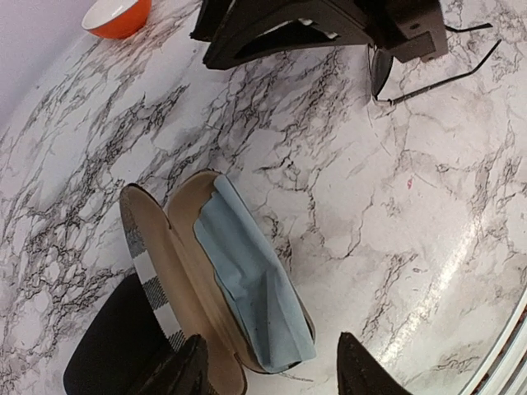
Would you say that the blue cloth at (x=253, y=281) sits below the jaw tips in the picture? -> no
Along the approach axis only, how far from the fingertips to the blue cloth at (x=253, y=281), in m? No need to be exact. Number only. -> 0.09
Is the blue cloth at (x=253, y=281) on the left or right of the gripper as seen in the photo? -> left
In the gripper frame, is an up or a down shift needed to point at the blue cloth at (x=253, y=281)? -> down
